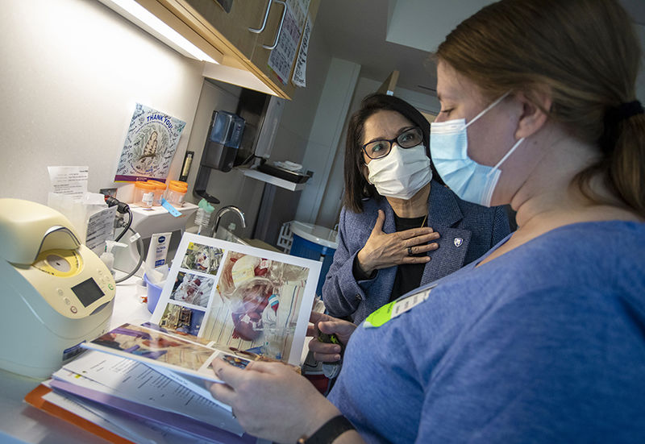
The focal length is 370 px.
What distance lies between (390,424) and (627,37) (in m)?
0.62

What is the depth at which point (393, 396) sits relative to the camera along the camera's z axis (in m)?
0.53

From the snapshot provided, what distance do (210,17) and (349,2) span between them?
2.08 metres

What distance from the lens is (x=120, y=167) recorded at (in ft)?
3.92

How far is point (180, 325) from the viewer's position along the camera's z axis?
878mm

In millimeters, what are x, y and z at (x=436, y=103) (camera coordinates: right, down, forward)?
(1268, -1317, 4160)

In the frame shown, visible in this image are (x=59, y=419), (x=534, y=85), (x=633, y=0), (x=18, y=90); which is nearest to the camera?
(x=534, y=85)

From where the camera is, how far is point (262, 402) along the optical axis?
1.80ft

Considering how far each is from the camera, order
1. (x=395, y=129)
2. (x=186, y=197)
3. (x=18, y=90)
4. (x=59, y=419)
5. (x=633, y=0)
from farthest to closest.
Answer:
(x=633, y=0) → (x=186, y=197) → (x=395, y=129) → (x=18, y=90) → (x=59, y=419)

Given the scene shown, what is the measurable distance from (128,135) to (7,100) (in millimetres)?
397

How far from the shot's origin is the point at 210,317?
88 centimetres

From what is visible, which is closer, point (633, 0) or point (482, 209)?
point (482, 209)

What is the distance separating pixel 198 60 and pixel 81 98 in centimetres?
58

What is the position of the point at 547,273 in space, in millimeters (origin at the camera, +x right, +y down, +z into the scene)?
(235, 54, 391)

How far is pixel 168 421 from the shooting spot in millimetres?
604

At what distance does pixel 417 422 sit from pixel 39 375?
2.08 ft

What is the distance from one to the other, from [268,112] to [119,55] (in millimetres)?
1016

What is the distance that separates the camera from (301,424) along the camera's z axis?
1.73 feet

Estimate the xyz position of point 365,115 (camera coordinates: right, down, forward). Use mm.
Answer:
(154, -381, 1340)

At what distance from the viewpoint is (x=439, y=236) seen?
1186 mm

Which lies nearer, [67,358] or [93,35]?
[67,358]

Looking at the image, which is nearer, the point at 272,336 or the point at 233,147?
the point at 272,336

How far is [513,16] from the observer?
51cm
